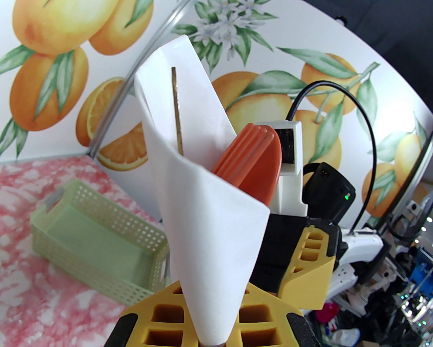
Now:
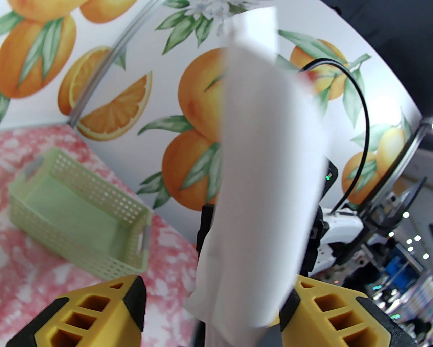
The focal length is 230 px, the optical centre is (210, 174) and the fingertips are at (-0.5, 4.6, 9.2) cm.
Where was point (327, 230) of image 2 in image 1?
[346, 250]
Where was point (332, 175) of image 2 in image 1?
[351, 194]
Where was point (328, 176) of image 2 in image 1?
[347, 196]
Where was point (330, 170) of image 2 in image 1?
[348, 189]
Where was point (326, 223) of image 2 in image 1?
[344, 243]
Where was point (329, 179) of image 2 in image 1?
[348, 198]
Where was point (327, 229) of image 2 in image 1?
[346, 249]
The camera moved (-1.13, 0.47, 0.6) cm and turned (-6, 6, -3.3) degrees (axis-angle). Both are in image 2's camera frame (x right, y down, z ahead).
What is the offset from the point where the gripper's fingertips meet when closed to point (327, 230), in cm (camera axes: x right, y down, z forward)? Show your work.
Match in image 1: (346, 250)
Lens distortion: too large to triangulate
Estimated depth ≈ 28.9 cm
Right of the camera ≈ 16.7 cm
Down from the camera ≈ 8.0 cm
From the fingertips = (right, down, depth) − fingertips = (16.7, 8.0, 28.9) − (-0.5, 4.6, 9.2) = (17.2, 3.4, 19.7) cm
If I closed now, would that point be between the fingertips? no
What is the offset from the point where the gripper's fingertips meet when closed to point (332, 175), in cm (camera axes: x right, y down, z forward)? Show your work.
Match in image 1: (351, 194)
Lens distortion: too large to triangulate
Estimated depth ≈ 23.0 cm
Right of the camera ≈ 13.7 cm
Down from the camera ≈ 0.1 cm
From the fingertips = (right, down, depth) − fingertips = (13.7, 0.1, 23.0) − (-0.5, 4.6, 9.2) = (14.2, -4.5, 13.8) cm
If I closed now, would that point be between the fingertips? no
